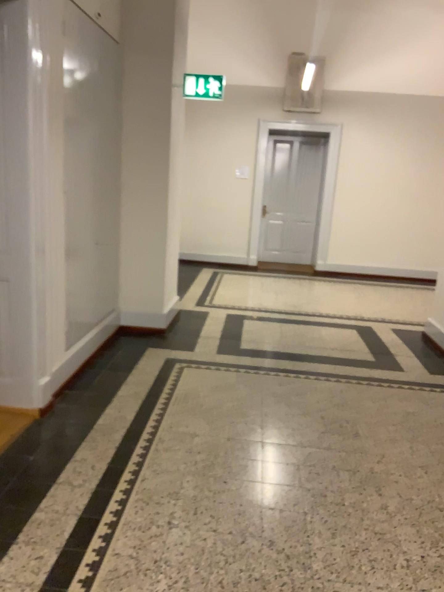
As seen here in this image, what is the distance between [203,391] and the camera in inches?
139

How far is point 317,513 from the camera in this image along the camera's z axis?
2.30 m

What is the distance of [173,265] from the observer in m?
4.92

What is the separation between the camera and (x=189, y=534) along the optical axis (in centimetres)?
211

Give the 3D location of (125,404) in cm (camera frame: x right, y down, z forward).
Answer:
(-63, 75, 323)

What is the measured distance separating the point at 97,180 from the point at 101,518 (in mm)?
2496

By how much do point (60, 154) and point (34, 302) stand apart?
885mm

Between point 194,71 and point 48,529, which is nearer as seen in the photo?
point 48,529

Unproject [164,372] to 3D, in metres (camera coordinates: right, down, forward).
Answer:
(-0.44, 0.64, 3.81)

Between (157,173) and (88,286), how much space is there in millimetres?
1295

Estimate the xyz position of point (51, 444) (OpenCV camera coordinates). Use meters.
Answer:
(-0.93, 0.85, 2.72)

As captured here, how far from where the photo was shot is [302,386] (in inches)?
147

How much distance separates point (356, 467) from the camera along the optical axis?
8.83 ft

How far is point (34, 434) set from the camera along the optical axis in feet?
9.17

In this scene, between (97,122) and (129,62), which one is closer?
(97,122)

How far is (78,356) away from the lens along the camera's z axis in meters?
3.56

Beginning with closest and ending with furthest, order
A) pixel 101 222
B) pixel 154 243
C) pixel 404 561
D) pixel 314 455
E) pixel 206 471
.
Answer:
pixel 404 561 → pixel 206 471 → pixel 314 455 → pixel 101 222 → pixel 154 243

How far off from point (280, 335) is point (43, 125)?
296 centimetres

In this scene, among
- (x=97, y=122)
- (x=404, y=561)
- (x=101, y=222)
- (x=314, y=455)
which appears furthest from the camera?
(x=101, y=222)

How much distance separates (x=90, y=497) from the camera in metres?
2.30

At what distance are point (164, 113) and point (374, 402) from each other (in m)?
2.96

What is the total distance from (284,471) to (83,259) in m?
2.06

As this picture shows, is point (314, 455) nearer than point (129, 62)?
Yes
